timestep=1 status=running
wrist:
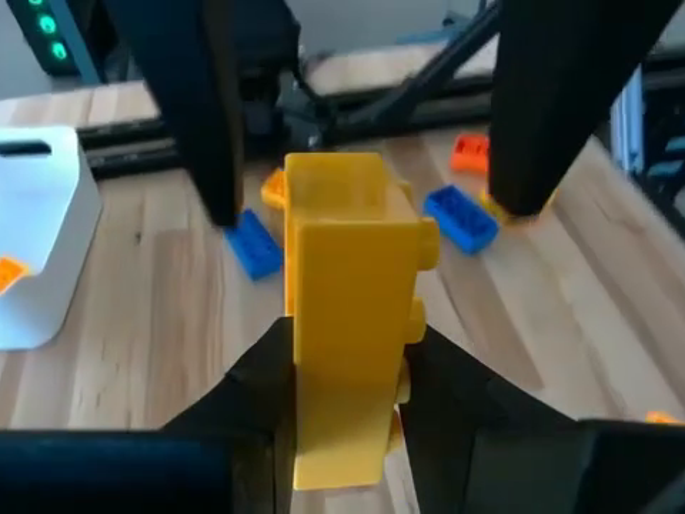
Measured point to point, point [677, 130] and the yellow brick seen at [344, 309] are 27.2 inches apart.
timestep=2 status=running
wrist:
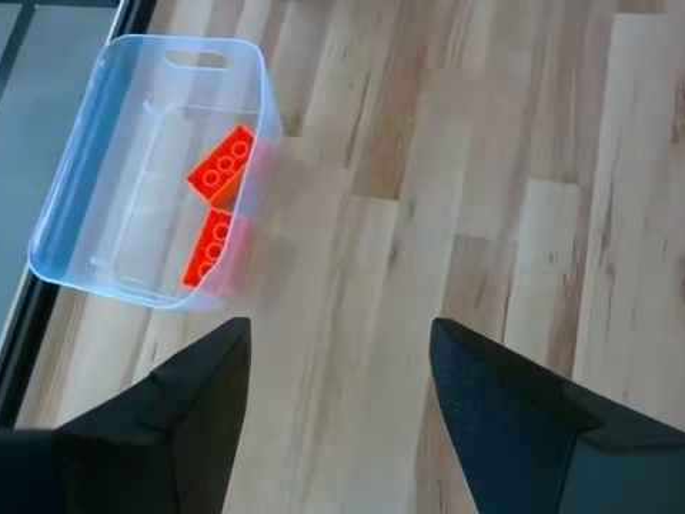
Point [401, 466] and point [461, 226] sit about 6.7 inches from each other.
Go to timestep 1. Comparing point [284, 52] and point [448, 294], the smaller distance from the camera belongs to point [448, 294].
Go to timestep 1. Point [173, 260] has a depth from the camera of 16.3 inches.
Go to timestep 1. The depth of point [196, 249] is 16.7 inches.
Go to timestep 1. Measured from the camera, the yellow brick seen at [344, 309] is 3.0 inches away.
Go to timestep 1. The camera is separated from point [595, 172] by 19.4 inches.
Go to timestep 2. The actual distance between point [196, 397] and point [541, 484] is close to 2.0 inches.
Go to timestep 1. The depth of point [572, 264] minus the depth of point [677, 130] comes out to -7.3 inches.
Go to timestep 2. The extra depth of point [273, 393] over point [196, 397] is 10.3 inches.
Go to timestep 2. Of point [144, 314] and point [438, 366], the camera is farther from point [144, 314].
